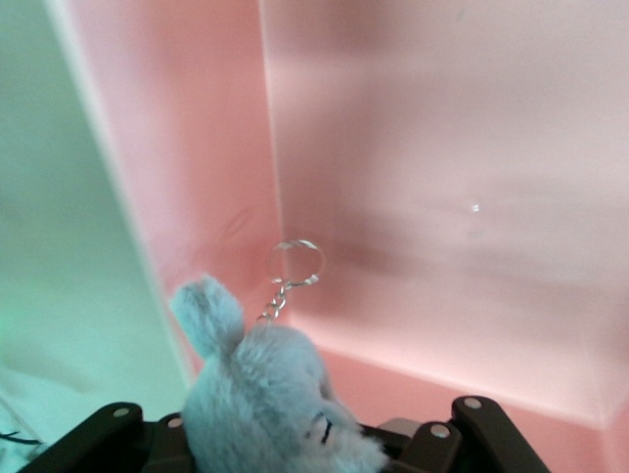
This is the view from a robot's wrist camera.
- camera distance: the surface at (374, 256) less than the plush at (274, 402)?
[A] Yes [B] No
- B
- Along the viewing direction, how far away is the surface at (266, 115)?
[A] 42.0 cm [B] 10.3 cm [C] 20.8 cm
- C
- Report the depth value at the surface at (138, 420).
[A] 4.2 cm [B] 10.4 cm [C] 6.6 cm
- B
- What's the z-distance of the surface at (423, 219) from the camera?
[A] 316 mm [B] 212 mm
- B
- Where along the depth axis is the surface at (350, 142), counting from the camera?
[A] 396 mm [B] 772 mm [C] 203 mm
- C
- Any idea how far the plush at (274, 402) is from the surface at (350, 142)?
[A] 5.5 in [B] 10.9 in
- A
